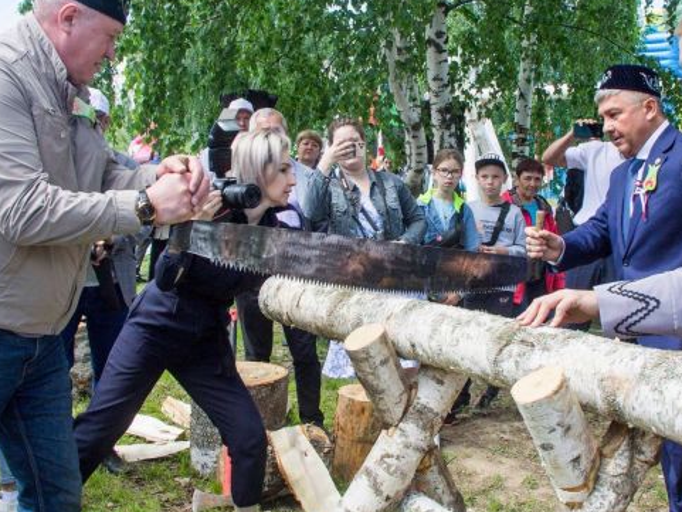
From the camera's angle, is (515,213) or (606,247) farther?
(515,213)

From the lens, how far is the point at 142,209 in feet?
7.92

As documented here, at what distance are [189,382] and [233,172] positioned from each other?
3.15 feet

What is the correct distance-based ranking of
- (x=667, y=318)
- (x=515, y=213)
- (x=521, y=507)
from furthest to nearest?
1. (x=515, y=213)
2. (x=521, y=507)
3. (x=667, y=318)

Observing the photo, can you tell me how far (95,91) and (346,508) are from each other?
2736mm

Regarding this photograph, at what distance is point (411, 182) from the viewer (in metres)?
9.62

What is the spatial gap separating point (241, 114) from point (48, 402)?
404cm

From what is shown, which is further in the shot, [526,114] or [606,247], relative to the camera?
[526,114]

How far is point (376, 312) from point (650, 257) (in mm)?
1207

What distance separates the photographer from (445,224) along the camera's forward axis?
652cm

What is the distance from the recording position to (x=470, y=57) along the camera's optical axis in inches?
451

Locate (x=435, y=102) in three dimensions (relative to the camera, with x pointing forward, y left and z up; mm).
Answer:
(9272, -1074, 1729)

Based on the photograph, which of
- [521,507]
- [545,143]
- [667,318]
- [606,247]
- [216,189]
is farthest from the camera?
[545,143]

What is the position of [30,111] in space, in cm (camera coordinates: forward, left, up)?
(240, 88, 41)

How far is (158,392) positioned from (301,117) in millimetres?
4407

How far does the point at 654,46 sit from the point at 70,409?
1714cm

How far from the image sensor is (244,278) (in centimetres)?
357

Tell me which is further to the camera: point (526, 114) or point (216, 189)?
point (526, 114)

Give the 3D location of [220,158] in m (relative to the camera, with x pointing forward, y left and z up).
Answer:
(3.46, 0.50, 0.41)

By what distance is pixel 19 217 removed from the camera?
7.47ft

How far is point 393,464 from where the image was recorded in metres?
2.91

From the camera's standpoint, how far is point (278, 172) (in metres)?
3.66

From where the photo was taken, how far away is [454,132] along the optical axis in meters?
9.79
